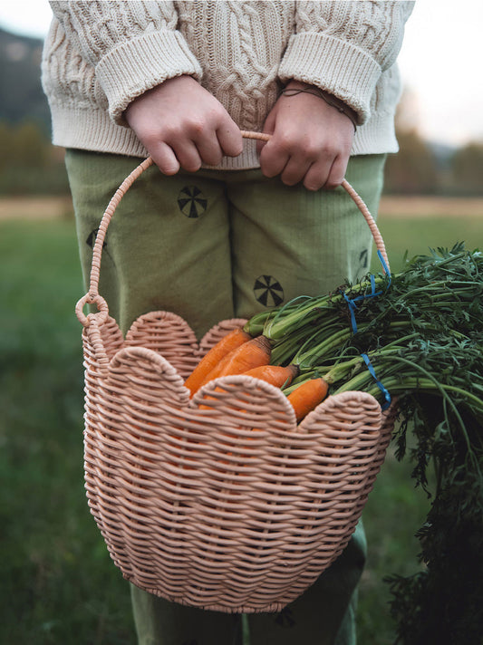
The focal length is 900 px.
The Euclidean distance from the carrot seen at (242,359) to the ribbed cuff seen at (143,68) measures 11.1 in.
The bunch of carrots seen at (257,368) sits 32.9 in from the camera.
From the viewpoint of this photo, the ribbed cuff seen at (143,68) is 31.9 in away.
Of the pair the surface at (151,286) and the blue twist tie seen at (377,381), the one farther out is the surface at (151,286).
